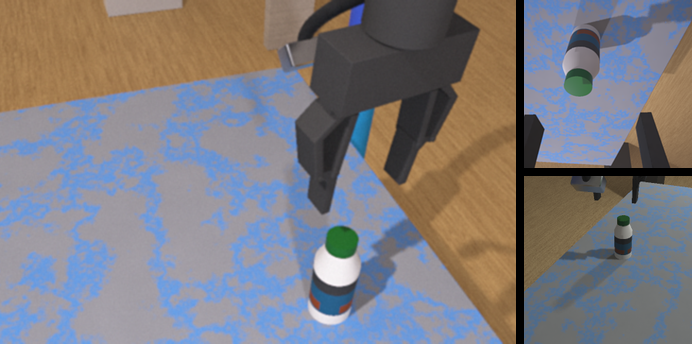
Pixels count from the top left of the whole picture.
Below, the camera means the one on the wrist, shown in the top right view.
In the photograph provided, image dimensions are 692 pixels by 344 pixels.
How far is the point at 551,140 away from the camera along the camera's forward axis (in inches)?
18.50

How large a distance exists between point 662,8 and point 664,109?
1525 millimetres

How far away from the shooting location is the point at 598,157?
1.868ft

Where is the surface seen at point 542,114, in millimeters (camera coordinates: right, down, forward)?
(-165, 76, 372)

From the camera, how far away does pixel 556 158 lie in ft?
1.876

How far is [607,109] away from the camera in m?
0.366

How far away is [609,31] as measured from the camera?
23.0cm

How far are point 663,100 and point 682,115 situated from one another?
36.9 centimetres

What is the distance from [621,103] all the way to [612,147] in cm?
23.6

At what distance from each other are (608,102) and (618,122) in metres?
0.088

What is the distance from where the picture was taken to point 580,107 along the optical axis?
14.00 inches

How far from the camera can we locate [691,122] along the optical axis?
5.869 ft

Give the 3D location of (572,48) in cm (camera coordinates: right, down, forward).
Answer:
(-4.1, -4.2, 17.5)

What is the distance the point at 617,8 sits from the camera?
0.208 m

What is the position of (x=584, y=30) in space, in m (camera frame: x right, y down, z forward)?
(-0.032, -0.072, 0.205)

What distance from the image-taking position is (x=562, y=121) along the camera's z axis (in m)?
0.396

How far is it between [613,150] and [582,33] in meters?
0.447

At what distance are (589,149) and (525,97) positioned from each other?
11.86 inches
